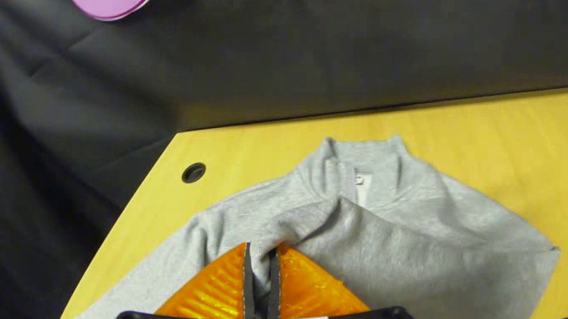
What's the camera depth reading for the spot at (102,162) in mm? Roughly is fine.
648 mm
What's the camera depth reading for the spot at (343,48) in mm? Roughly is fine.
388 mm
What's the camera depth reading for the spot at (444,68) in mm? Roughly is fine.
353 mm
